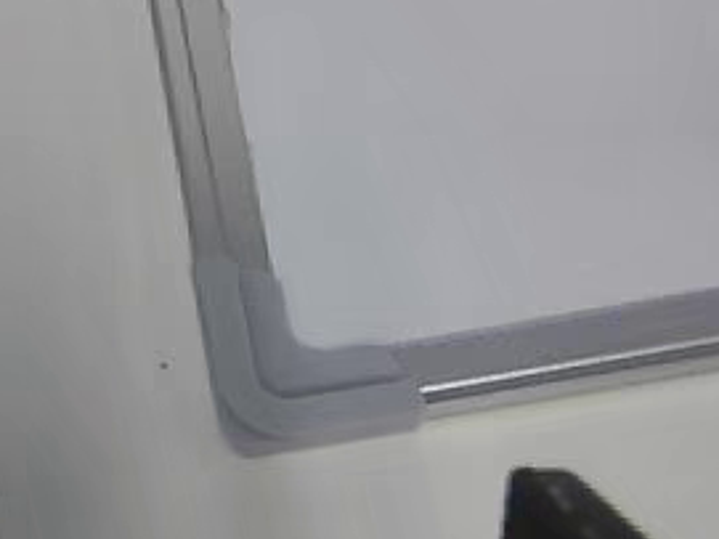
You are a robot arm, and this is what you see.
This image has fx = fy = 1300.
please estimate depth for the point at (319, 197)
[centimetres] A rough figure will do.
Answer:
33 centimetres
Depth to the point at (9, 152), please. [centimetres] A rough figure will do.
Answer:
33 centimetres
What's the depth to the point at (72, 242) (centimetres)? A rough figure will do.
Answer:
33 centimetres
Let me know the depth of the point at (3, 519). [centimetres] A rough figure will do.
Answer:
31 centimetres
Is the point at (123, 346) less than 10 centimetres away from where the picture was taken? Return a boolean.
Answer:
False
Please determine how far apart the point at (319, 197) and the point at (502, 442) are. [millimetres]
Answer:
75 millimetres
